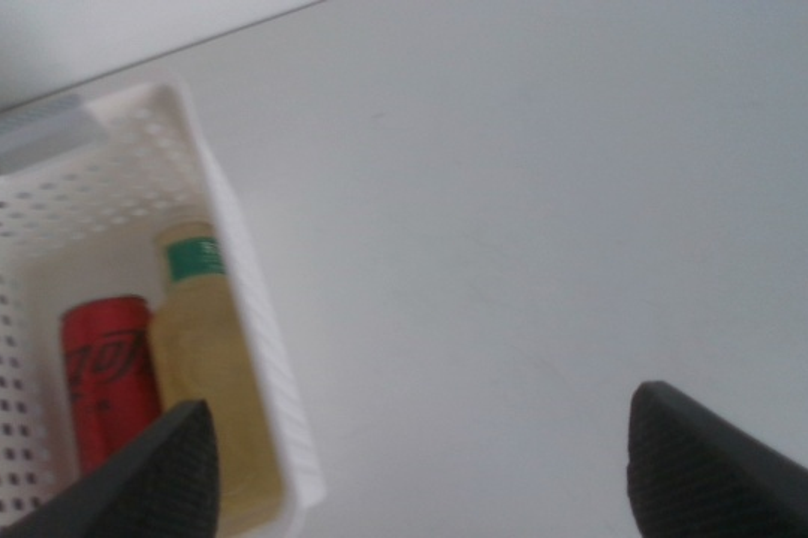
Quick check: is the red soda can seen at column 112, row 380 to the left of the end effector?
A. Yes
B. No
=> A
the move from the red soda can seen at column 112, row 380 to the yellowish tea bottle seen at column 205, row 372 in camera left/right, up/down, forward/back?
A. left 5.7cm / up 0.6cm / back 1.4cm
B. right 5.7cm / up 0.6cm / back 1.4cm
=> B
